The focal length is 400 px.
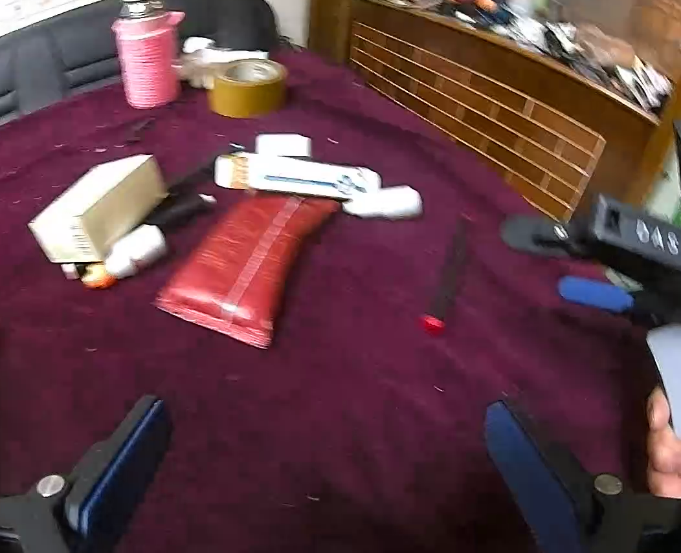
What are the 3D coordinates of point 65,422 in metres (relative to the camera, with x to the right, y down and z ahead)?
(-0.175, 0.092, 0.197)

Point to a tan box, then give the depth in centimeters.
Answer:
[98,214], 25.5 centimeters

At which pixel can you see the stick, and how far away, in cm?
[448, 279], 32.0 cm

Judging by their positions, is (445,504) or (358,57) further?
(358,57)

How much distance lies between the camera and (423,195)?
15.74 inches

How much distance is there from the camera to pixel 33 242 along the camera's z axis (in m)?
0.300

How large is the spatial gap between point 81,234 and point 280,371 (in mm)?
175

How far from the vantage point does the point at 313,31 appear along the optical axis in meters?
1.519

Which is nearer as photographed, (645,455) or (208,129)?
(645,455)

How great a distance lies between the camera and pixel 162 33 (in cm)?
43.2

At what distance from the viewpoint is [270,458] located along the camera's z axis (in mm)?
206

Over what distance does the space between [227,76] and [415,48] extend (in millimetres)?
779

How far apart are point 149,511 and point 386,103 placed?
1.833 feet

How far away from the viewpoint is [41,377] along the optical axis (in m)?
0.214

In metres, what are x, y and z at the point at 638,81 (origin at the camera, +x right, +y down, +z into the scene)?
(0.651, -0.428, 0.609)

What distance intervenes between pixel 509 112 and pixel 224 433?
3.200 feet

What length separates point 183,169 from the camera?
39.5 cm

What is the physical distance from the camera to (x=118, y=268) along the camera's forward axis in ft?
0.874

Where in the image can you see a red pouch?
(248,259)

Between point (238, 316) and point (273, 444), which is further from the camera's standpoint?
point (238, 316)

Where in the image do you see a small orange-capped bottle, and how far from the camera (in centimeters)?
(124, 259), 26.9 centimeters

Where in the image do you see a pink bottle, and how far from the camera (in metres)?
[147, 57], 0.443 metres

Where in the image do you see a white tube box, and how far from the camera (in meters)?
(293, 178), 0.336 meters
